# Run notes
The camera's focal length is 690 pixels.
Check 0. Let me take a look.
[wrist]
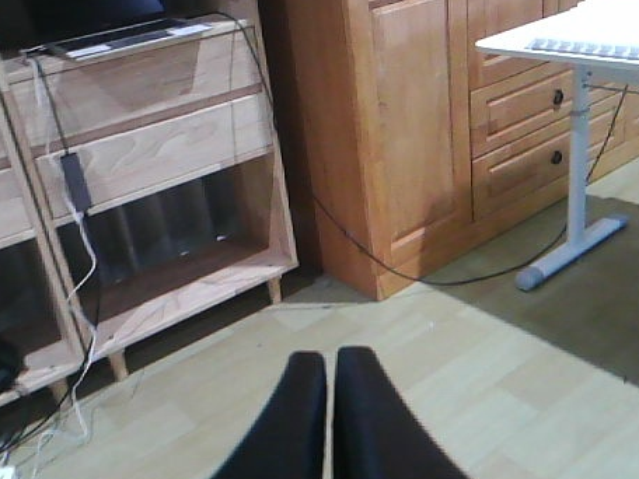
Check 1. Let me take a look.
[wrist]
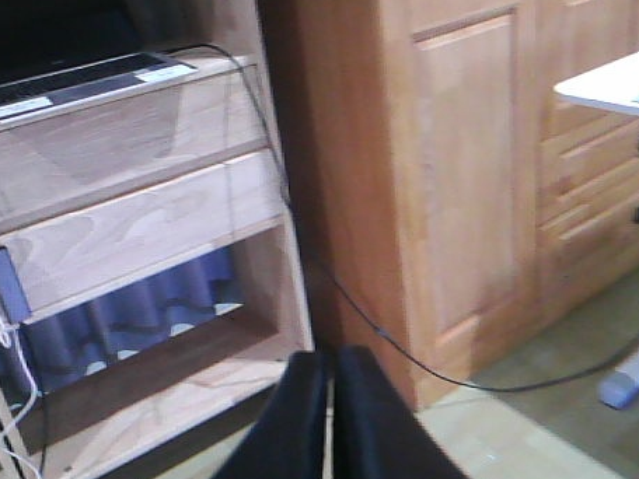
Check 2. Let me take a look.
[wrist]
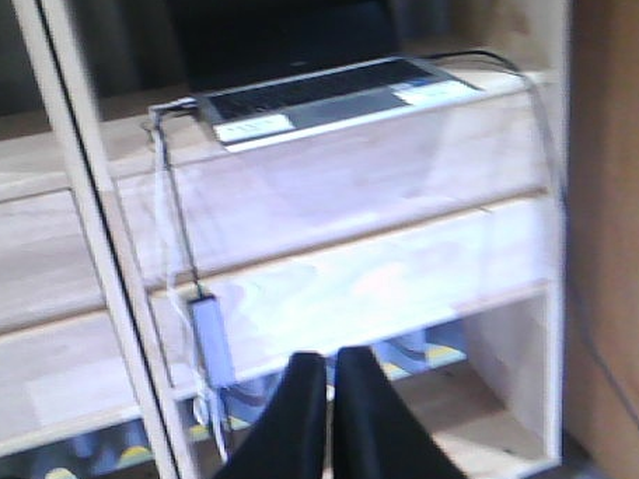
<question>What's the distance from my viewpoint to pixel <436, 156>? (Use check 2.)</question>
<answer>0.81 metres</answer>
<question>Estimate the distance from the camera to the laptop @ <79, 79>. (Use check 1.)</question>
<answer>1.10 metres</answer>
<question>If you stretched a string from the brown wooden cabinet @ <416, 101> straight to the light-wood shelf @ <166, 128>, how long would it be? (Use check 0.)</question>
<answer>0.62 metres</answer>
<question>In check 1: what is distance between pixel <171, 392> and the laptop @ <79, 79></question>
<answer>0.61 metres</answer>
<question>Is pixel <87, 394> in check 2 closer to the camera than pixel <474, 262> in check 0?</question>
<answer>yep</answer>
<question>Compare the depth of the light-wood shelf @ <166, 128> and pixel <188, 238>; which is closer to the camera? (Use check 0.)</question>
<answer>the light-wood shelf @ <166, 128></answer>
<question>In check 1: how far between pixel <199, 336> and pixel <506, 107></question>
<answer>0.80 metres</answer>
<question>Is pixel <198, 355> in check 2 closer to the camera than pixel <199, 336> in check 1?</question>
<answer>yep</answer>
